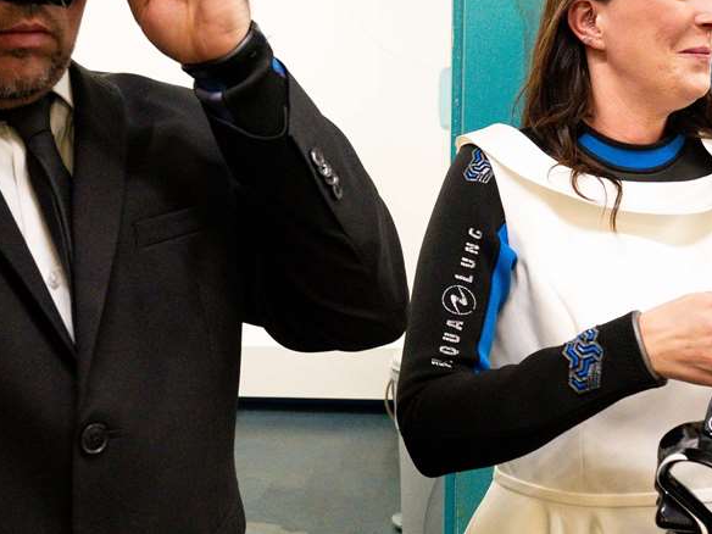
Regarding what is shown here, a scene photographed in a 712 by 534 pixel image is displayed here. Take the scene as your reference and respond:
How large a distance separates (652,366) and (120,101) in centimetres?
70

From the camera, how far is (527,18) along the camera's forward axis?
179 centimetres

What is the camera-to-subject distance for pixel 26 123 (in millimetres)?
893

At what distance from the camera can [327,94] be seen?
16.6 ft

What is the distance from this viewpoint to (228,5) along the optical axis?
863mm

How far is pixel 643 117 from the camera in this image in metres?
1.43

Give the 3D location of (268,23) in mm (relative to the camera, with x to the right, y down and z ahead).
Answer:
(-493, -1360, 5043)

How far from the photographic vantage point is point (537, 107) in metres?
1.48

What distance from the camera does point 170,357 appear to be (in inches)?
35.7

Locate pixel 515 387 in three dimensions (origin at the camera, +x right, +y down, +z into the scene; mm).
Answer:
(200, 151, 1193)

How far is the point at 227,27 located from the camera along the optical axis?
0.87 m

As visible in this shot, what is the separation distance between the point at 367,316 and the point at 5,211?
0.38 meters

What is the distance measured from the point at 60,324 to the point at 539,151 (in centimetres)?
81

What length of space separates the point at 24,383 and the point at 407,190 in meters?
4.42

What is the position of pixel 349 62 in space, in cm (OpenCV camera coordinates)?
(-5, -115, 509)

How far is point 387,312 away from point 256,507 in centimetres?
333

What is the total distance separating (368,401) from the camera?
542 cm

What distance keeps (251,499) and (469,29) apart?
292 centimetres
